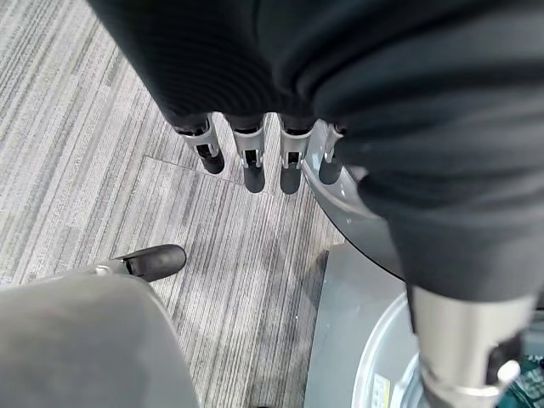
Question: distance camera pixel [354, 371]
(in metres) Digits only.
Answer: 0.413

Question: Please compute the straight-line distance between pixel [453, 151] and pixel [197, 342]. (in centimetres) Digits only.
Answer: 56.7

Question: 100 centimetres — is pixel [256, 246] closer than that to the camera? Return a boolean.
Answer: true

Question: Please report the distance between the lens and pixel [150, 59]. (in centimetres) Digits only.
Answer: 6.2

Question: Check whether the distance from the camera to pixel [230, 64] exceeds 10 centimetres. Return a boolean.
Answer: false

